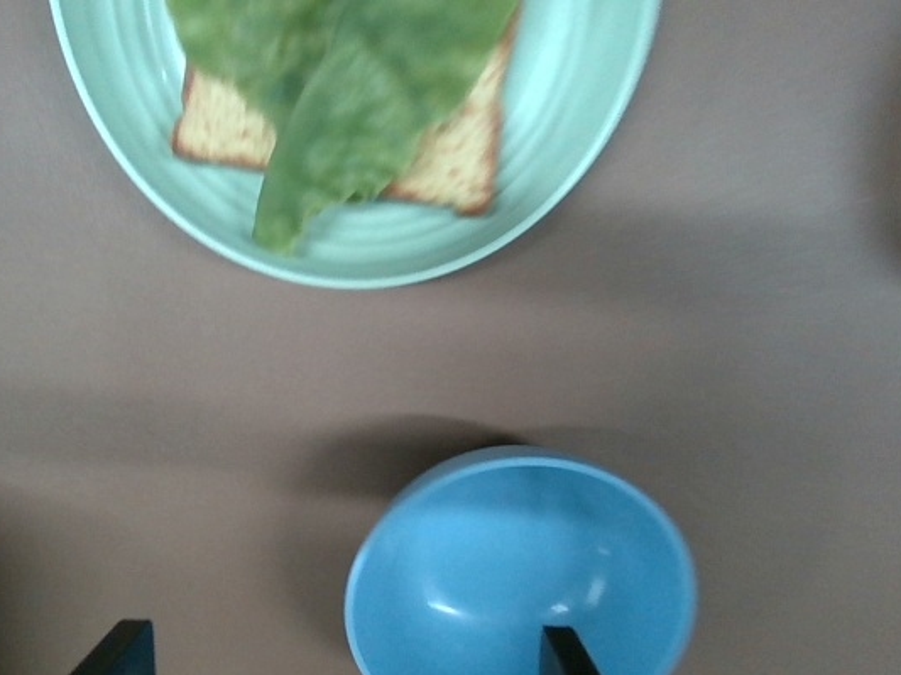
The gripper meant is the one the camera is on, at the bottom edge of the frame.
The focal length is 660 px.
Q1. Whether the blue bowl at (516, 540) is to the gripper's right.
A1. yes

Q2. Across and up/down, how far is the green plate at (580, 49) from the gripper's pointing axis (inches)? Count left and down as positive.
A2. -3.1, -7.2

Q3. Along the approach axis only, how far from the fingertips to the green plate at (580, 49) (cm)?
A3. 8.2

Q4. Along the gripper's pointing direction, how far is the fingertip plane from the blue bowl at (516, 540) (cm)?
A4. 13.7

